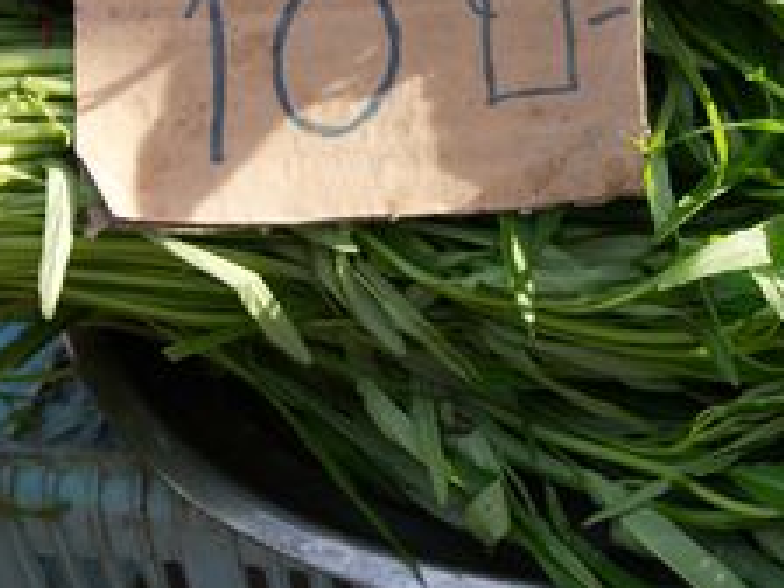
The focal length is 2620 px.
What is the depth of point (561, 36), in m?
0.731
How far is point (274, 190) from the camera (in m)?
0.726
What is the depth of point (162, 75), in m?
0.733
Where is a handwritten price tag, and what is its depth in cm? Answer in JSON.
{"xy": [362, 57], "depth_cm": 73.5}
